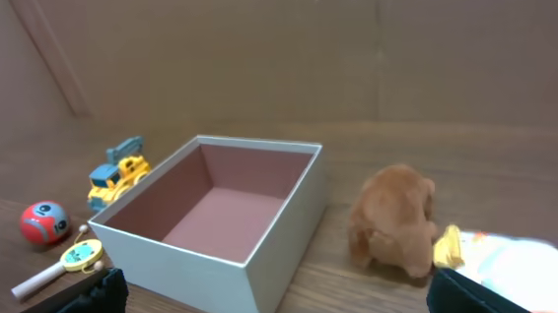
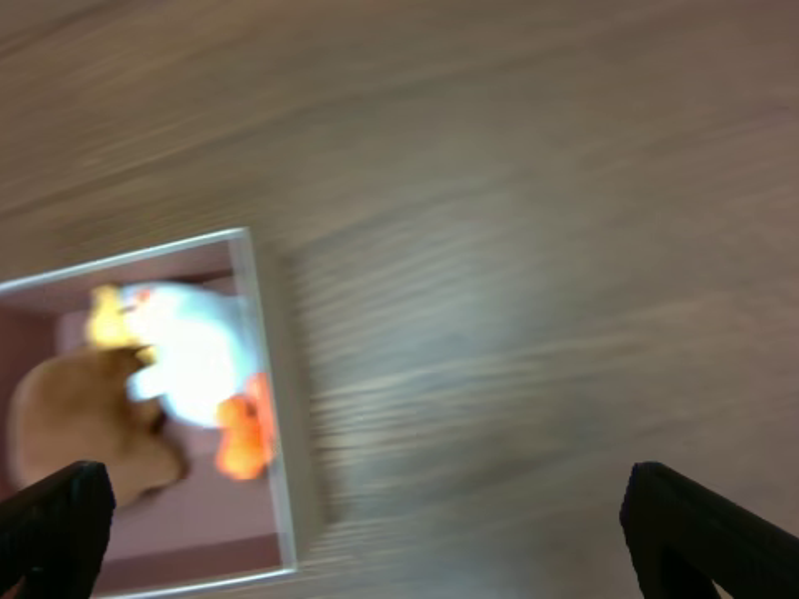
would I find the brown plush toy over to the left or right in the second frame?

left

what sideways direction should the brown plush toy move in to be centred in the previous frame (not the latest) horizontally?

left

